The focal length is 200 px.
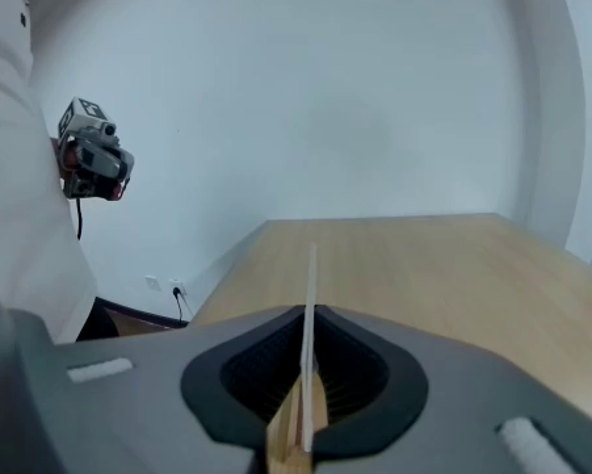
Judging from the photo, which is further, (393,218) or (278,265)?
(393,218)

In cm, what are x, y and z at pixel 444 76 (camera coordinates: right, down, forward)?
(52.4, -55.6, 45.4)

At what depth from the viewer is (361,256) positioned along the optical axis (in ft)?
1.61

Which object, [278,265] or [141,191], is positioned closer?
[278,265]

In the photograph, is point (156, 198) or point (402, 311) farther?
point (156, 198)

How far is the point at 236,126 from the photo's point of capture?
0.63 meters

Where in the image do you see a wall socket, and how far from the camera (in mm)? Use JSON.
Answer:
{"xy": [151, 280], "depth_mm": 1002}

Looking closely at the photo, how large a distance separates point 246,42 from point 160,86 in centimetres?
39.3

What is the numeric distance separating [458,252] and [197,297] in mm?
1130

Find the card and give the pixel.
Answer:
(310, 309)

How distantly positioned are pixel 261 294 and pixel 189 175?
1.965 feet

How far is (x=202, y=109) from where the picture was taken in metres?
0.61

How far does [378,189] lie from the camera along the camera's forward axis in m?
0.66

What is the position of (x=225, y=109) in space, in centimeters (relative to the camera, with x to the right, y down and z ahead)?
(-26.2, -44.7, 60.4)

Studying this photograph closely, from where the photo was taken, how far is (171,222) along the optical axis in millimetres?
823

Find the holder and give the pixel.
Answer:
[286,460]

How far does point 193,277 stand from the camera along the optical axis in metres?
0.93

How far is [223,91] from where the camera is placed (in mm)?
577

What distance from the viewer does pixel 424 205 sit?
0.66 metres

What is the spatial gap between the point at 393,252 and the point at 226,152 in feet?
2.12
